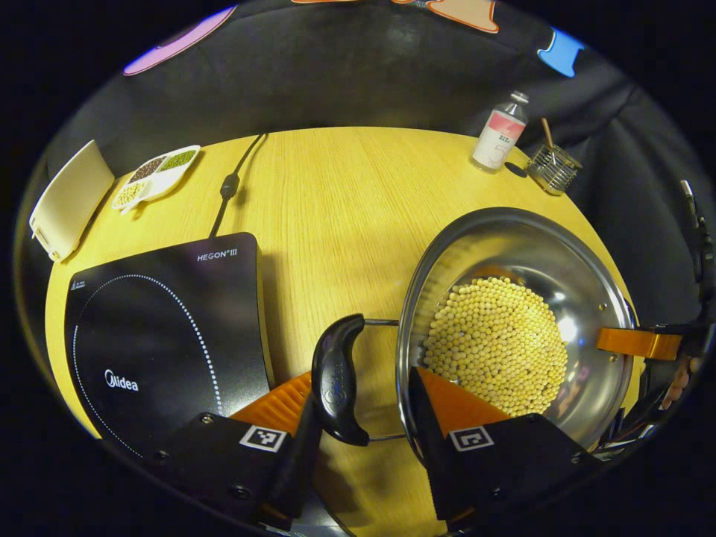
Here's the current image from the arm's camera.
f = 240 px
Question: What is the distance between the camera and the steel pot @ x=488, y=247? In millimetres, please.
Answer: about 176 millimetres

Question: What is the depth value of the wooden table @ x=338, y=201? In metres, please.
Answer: about 0.257 metres

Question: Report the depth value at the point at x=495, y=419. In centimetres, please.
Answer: about 7.0 centimetres

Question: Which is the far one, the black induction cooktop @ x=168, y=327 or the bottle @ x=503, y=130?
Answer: the bottle

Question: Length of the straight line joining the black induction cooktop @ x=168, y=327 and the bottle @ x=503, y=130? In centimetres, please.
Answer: about 46.2 centimetres

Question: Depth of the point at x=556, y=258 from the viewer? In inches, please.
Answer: about 6.5 inches

